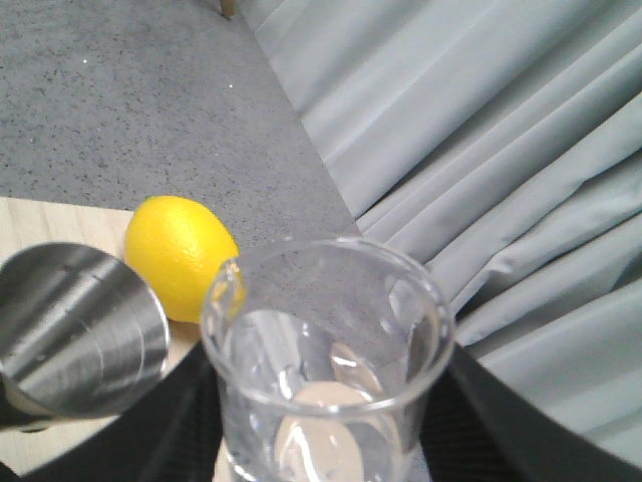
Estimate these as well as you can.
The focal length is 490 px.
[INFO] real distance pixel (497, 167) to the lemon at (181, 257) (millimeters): 395
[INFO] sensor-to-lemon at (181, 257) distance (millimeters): 287
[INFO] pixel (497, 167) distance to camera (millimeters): 555
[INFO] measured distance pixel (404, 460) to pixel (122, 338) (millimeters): 78
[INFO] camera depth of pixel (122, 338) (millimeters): 132
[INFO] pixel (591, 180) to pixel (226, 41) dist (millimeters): 518
